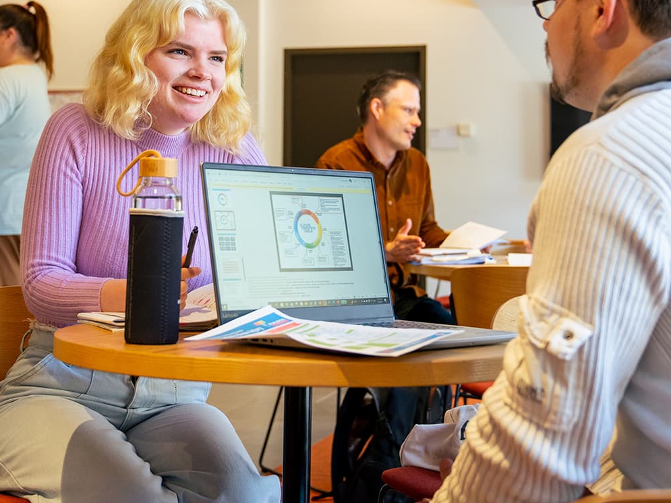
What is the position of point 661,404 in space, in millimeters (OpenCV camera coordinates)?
(360, 168, 1093)

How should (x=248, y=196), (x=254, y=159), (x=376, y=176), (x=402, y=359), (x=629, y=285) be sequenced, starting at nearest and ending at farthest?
(x=629, y=285) → (x=402, y=359) → (x=248, y=196) → (x=254, y=159) → (x=376, y=176)

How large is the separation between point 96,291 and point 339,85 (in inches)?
268

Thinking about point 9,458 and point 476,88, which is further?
point 476,88

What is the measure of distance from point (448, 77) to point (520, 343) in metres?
7.39

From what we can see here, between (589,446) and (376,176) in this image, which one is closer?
(589,446)

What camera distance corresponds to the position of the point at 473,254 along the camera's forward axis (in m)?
3.76

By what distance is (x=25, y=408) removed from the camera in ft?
5.63

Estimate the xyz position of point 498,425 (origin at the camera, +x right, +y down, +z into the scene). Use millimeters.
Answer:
(174, 186, 1060)

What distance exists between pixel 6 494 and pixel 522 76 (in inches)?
281

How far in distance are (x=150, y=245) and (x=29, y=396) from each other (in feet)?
1.78

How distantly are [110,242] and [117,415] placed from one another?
0.34 meters

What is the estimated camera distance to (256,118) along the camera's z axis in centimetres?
806

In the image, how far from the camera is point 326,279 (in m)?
1.66

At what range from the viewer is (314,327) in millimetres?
1464

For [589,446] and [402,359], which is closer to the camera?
[589,446]

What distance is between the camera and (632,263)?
3.29ft

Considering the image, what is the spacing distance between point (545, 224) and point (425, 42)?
742 cm

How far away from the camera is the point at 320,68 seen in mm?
8448

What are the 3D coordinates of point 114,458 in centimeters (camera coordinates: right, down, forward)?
(-36, 33, 161)

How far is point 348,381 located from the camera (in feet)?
4.05

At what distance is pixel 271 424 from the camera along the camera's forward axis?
3.39 meters

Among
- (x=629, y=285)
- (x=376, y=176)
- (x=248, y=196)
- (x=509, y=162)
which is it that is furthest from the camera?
(x=509, y=162)
